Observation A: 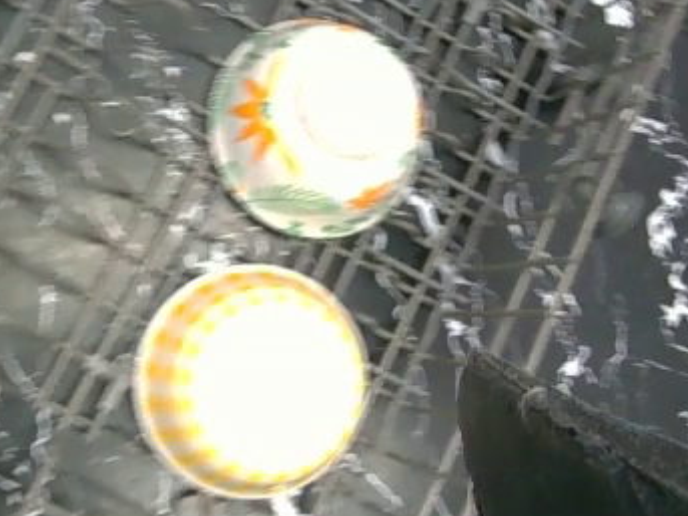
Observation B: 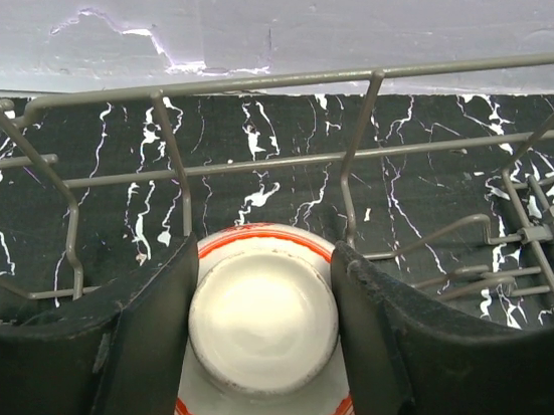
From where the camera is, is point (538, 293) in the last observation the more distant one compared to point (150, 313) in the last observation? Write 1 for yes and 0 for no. 1
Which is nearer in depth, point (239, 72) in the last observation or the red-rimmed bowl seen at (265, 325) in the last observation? red-rimmed bowl seen at (265, 325) in the last observation
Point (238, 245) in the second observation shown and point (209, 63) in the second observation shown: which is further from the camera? point (209, 63) in the second observation shown
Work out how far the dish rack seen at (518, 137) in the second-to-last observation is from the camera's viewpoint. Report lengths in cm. 49
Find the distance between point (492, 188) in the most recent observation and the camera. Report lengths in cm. 24
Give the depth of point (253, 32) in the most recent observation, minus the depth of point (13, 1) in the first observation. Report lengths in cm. -15
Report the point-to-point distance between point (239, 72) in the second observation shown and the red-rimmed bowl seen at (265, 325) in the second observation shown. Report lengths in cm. 20
